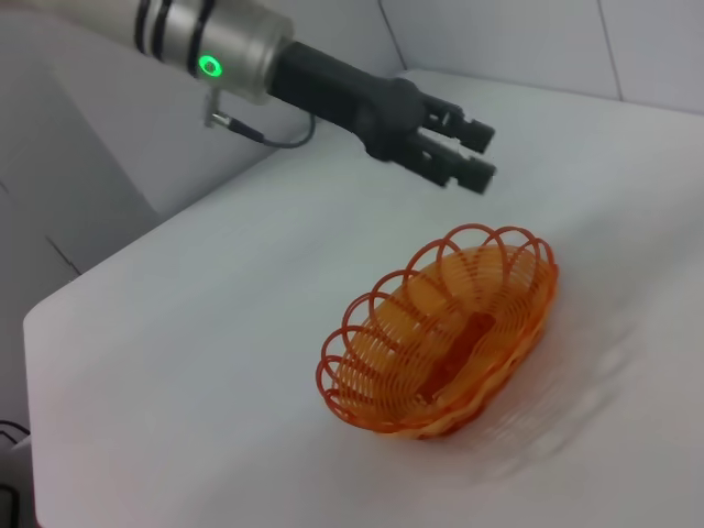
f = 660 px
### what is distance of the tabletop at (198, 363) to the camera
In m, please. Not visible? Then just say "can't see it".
0.561m

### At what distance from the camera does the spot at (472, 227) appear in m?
0.524m

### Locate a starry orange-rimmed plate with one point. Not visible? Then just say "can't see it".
can't see it

